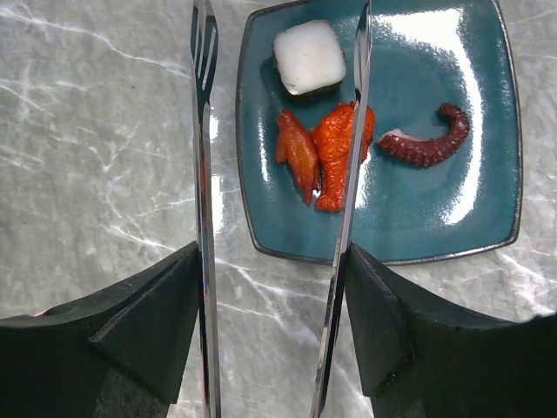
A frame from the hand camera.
* **depth to the white cube at [305, 56]:** 0.213 metres
* **the teal plate at [435, 209] compared to the point at [70, 169], nearer:** the teal plate at [435, 209]
* **viewer distance to the point at [20, 34]:** 0.276 metres
* **the point at [81, 216] z distance from camera:** 0.262 metres
* **the point at [265, 89] camera distance:** 0.235 metres
* **the point at [155, 39] depth estimate:** 0.266 metres
* **straight-line distance the point at [155, 39] to the point at [224, 335]:** 0.232 metres
* **depth to the point at [224, 335]:** 0.248 metres
